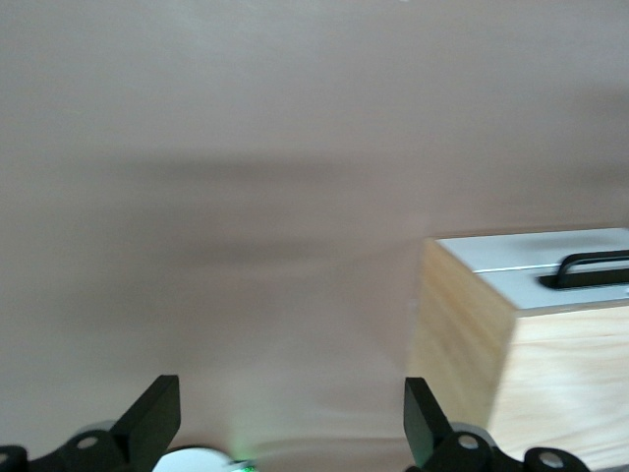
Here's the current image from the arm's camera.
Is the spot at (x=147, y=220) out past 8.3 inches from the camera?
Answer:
yes
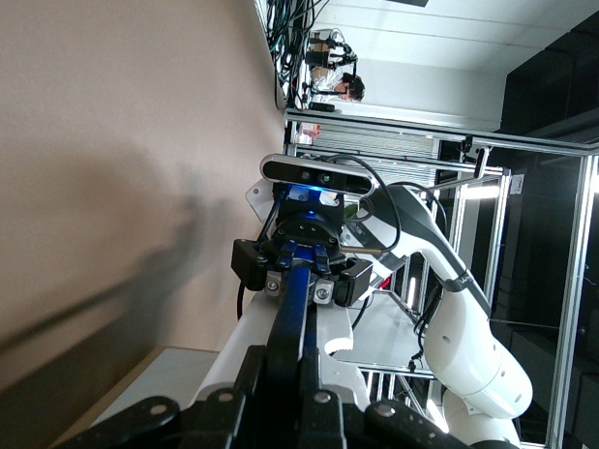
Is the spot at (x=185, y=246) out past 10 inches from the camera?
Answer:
yes
